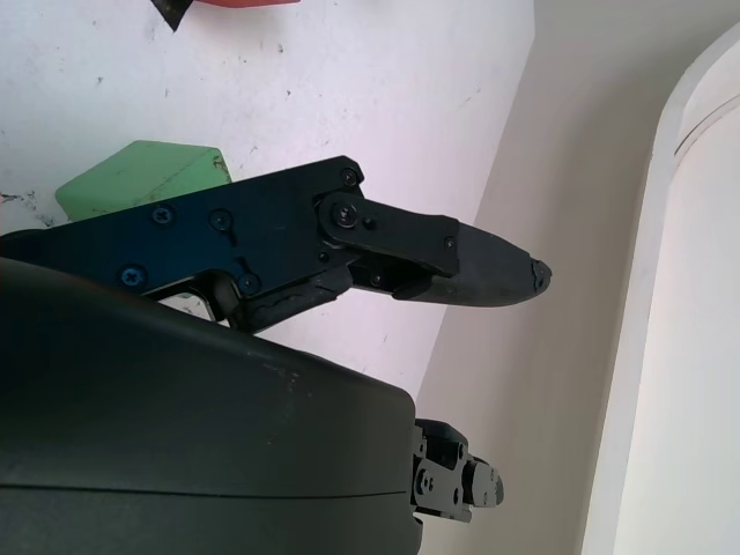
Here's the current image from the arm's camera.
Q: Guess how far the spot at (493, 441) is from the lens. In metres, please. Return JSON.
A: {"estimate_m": 0.801}
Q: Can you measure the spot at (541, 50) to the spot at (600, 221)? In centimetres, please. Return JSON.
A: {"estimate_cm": 45.3}
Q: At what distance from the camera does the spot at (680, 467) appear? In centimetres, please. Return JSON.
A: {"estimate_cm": 74.9}
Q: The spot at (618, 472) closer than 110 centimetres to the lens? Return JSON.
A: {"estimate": true}
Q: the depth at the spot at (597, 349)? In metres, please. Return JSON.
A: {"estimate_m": 0.846}
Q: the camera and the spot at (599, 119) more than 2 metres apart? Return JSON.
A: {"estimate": false}
